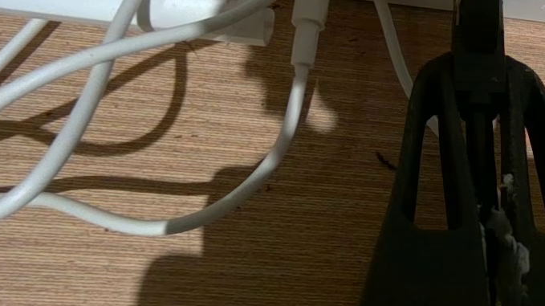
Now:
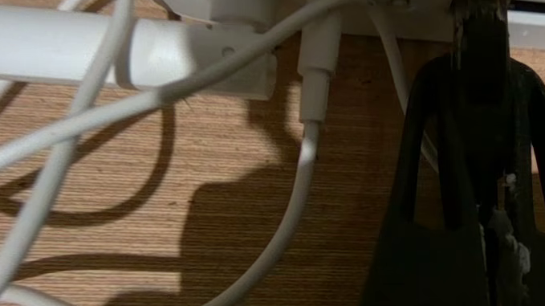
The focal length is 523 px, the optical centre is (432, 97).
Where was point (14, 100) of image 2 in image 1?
[43, 42]
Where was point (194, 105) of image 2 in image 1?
[201, 54]
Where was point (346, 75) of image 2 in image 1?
[336, 33]
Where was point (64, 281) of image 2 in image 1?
[83, 197]
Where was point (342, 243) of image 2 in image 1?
[326, 178]
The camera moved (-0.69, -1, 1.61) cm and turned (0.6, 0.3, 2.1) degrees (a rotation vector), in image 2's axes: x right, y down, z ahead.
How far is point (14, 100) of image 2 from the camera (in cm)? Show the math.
Same point in image 1: (43, 42)
Lens distortion: too large to triangulate
Depth by eye ≈ 11.9 cm
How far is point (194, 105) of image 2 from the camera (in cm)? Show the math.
Same point in image 1: (201, 54)
Lens distortion: small
Corrected for the turn = (201, 54) rotated by (-0.6, -0.3, -2.1) degrees = (197, 68)
Parallax in y = 68 − 105 = -37 px
Pixels from centre = 68 − 97 = -29 px
Depth = (focal length × move down − pixels from centre × move ahead) / parallax = (523 × (-1) − (-29) × 1.61) / (-37) = (-523 − (-46.69)) / (-37) = -476.31 / (-37) = 12.9 cm
